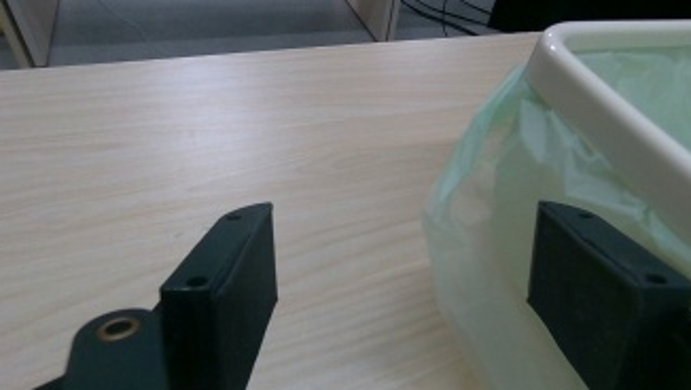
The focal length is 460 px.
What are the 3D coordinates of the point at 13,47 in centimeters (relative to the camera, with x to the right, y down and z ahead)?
(-98.5, -43.8, 141.4)

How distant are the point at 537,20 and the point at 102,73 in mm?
1547

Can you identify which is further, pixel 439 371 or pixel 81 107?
pixel 81 107

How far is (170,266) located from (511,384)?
193 millimetres

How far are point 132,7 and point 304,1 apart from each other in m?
0.69

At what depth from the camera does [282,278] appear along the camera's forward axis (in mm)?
262

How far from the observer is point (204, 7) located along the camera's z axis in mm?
1881

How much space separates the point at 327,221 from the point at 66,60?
1.58 meters

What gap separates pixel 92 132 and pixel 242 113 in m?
0.11

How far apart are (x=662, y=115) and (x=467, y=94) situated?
0.23 metres

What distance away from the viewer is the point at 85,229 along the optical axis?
0.897 ft

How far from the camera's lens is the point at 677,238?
12.1 centimetres

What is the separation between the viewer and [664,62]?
199 mm

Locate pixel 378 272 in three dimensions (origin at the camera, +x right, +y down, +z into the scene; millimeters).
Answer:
(20, 46, 270)

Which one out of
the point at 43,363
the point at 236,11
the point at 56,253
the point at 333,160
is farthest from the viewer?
the point at 236,11

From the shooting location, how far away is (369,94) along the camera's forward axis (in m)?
0.40

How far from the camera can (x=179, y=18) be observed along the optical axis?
1.79m

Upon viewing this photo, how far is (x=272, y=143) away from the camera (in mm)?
344

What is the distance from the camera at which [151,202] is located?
0.960 feet

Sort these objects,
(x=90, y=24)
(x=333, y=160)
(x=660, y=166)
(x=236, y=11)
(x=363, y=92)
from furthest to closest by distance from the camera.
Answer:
(x=236, y=11) → (x=90, y=24) → (x=363, y=92) → (x=333, y=160) → (x=660, y=166)

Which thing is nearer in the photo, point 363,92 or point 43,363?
point 43,363

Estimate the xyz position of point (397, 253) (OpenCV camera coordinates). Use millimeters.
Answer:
(32, 36, 282)

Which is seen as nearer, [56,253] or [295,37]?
[56,253]
